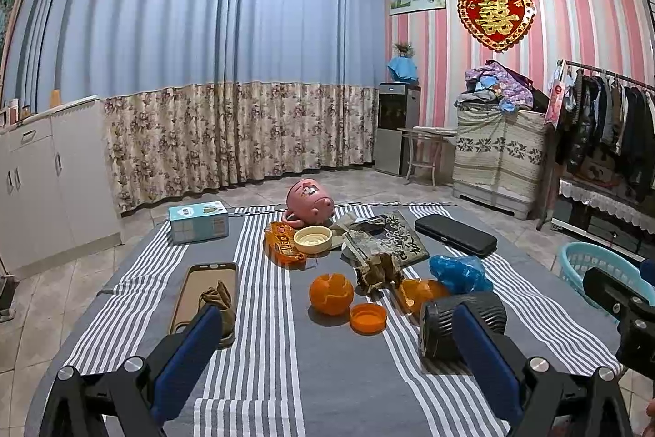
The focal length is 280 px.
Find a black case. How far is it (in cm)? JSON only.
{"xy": [452, 232], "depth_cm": 47.9}
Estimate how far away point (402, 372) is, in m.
0.229
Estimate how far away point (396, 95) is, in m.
2.755
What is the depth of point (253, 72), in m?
2.159
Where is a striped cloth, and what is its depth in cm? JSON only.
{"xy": [311, 413], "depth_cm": 18.9}
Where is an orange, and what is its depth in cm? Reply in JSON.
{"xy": [331, 292], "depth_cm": 29.6}
